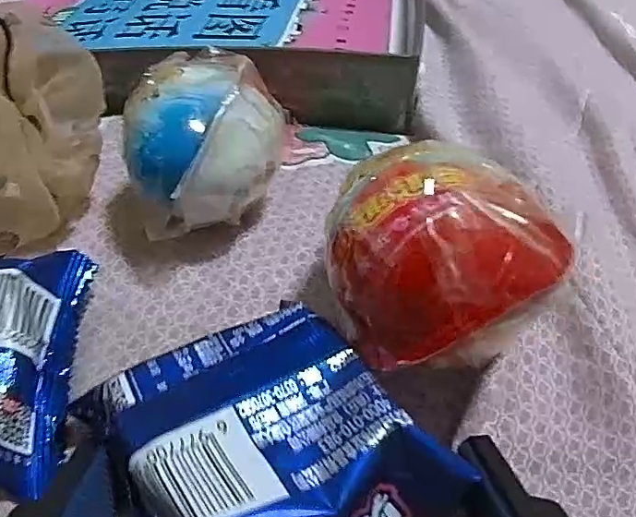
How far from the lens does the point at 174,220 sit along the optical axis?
6.10 inches

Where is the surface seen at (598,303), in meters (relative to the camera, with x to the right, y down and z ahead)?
(0.084, 0.012, 0.154)

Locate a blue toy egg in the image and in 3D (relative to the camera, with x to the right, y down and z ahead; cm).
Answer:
[190,144], at (-3.4, -3.1, 14.7)

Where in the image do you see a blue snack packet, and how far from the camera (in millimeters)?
(267,464), 97 millimeters

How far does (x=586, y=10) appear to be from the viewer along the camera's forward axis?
0.349 m

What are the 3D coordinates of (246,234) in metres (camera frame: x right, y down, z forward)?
(-0.022, -0.007, 0.176)

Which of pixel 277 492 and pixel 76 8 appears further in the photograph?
pixel 76 8

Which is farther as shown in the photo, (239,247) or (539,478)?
(239,247)

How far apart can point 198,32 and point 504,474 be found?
0.296 m

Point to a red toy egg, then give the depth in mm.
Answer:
[442,261], 106 mm

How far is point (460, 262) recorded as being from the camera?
0.106 m

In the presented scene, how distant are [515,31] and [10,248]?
297 mm

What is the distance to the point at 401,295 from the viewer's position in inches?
4.28

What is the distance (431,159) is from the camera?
0.407 feet

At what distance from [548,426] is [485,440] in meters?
0.031

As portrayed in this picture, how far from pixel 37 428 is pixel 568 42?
0.341 metres

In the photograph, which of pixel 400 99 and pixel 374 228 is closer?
pixel 374 228

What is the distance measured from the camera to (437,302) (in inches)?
4.18

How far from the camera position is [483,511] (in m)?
0.094

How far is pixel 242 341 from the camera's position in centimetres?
11.8
